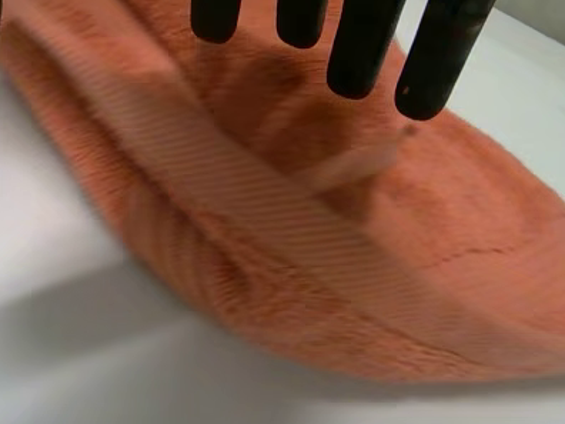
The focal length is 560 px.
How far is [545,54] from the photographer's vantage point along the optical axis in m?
0.630

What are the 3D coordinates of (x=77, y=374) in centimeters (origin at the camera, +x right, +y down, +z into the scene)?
(-7.3, 5.8, 19.4)

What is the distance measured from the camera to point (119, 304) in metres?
0.215

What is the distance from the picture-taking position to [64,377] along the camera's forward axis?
0.631 feet

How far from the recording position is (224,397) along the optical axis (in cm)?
20.5

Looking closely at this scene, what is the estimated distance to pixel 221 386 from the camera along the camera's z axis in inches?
8.16

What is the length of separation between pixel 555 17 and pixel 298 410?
24.95 inches

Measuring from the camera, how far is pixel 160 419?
19.4 cm

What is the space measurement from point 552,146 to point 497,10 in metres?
0.350

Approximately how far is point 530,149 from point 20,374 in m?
0.357

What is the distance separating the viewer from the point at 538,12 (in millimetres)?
687

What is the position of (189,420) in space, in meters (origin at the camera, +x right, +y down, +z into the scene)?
(-0.033, 0.073, 0.196)

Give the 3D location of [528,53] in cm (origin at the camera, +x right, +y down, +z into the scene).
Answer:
(25.4, -16.6, 61.4)

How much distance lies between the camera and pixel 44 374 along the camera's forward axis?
0.627 feet

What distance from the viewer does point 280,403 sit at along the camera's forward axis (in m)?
0.210
